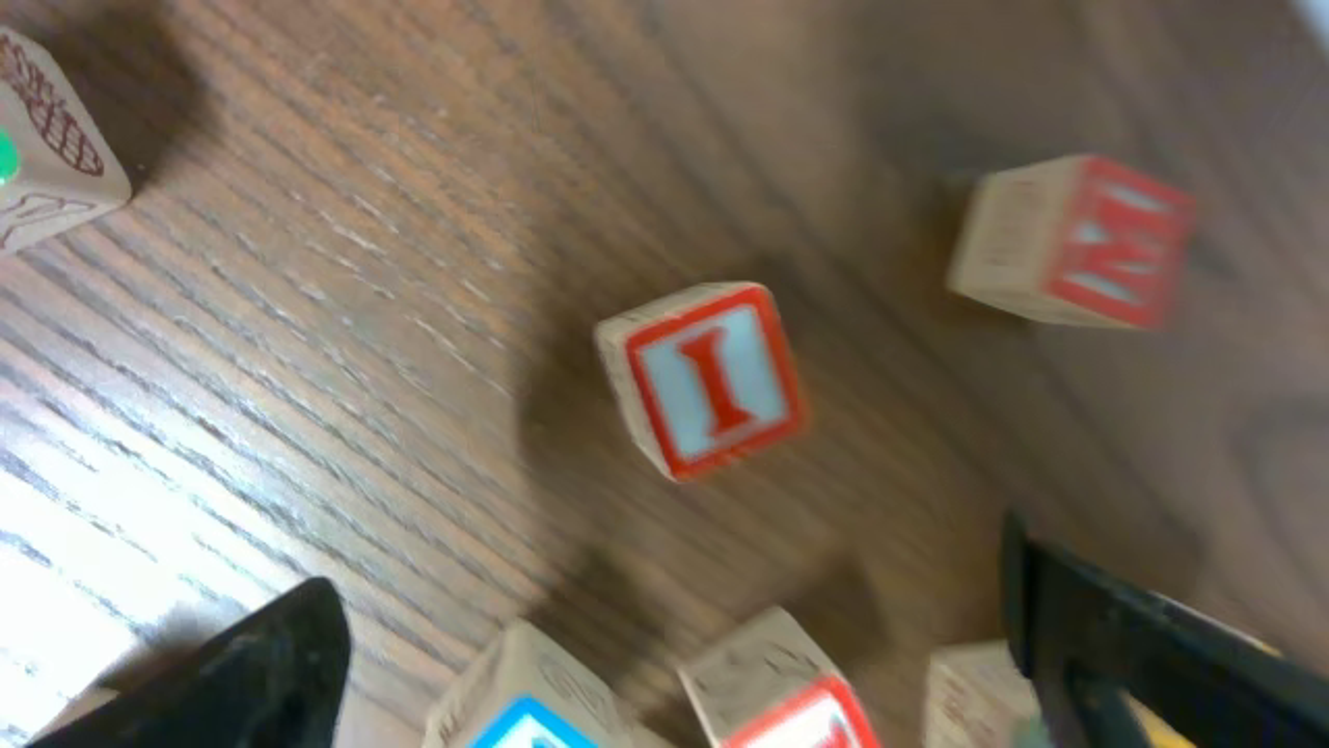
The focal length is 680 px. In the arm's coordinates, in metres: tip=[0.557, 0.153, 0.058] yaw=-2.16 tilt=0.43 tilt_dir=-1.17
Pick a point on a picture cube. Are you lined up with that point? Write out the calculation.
Picture cube: pixel (63, 175)
Spot straight below the gripper: (594, 506)
Error right in the image ≈ -0.087 m
Error up in the image ≈ 0.064 m
Image right, in the arm's axes = (cos(yaw), sin(yaw)) = (cos(-2.16), sin(-2.16)) = (-0.556, -0.831)
Image up, in the arm's axes = (-sin(yaw), cos(yaw)) = (0.831, -0.556)
Move = error right * image right + error up * image up = -0.087 * (-0.556, -0.831) + 0.064 * (0.831, -0.556) = (0.102, 0.037) m
Target = tip + move = (0.557, 0.153) + (0.102, 0.037) = (0.659, 0.190) m
Length of the move = sqrt(0.102^2 + 0.037^2) = 0.109 m
Lined up (within 0.02 m)? 0.109 >= 0.02, so no
